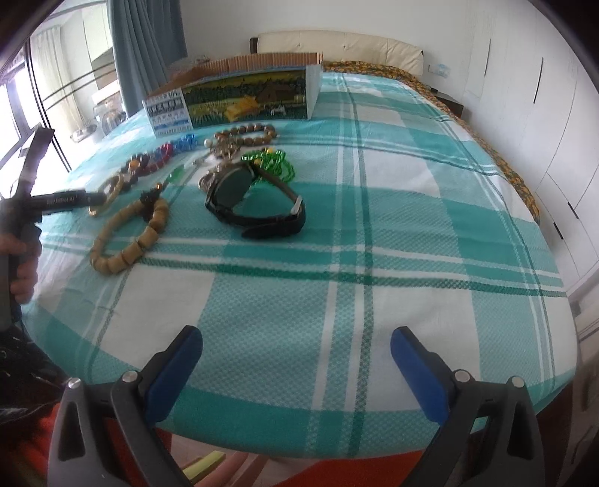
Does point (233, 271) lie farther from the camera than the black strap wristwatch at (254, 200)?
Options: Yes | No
No
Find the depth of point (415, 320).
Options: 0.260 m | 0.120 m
0.120 m
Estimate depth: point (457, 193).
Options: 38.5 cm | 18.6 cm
18.6 cm
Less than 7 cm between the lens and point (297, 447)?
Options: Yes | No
No
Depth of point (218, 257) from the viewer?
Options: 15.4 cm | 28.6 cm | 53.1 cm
15.4 cm
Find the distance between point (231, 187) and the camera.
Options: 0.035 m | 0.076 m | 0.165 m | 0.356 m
0.165 m
